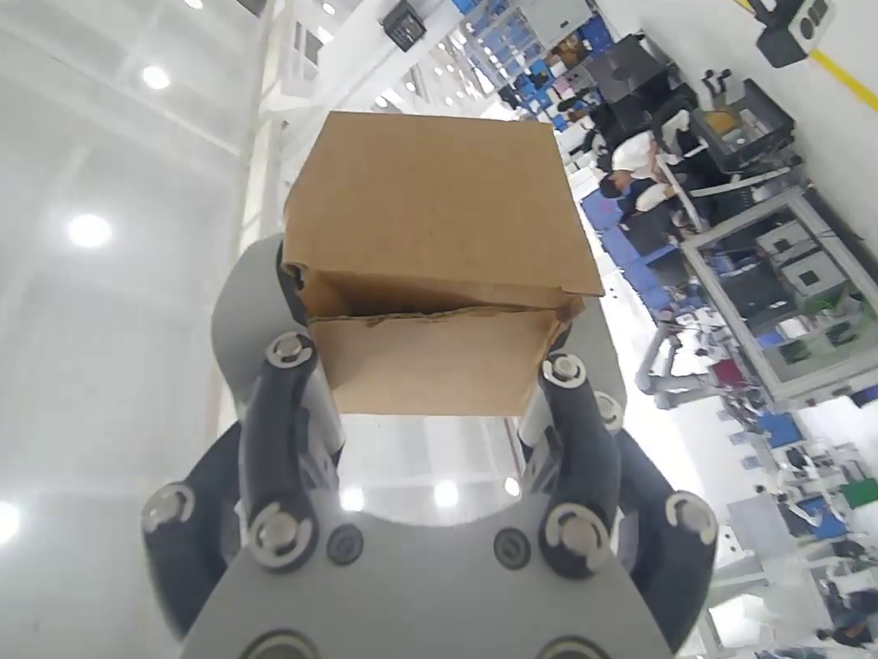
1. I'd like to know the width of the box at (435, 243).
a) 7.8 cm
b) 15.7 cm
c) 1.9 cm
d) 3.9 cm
a)
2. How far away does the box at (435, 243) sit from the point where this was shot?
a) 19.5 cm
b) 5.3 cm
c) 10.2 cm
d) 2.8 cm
c)
